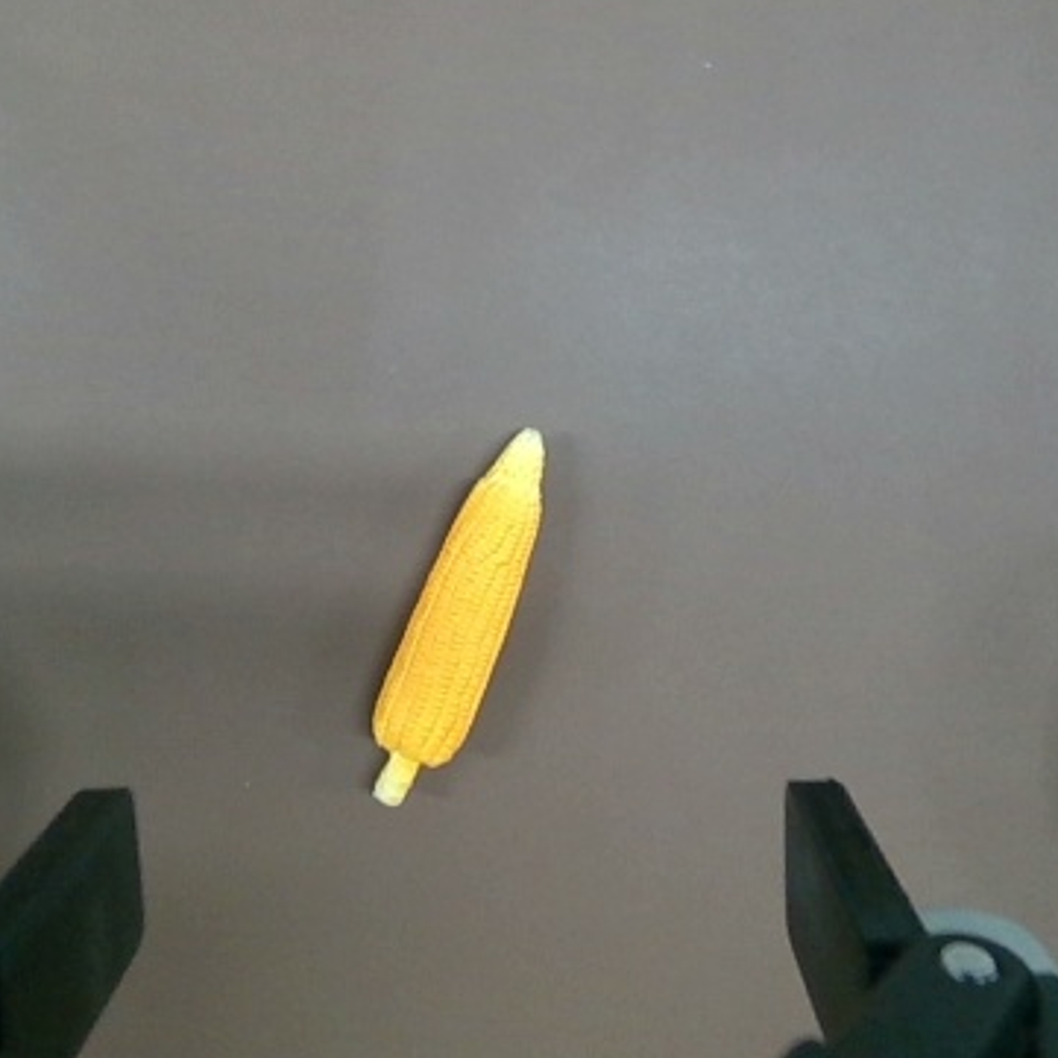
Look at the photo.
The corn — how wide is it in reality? 1.8 in.
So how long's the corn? 8.4 in.
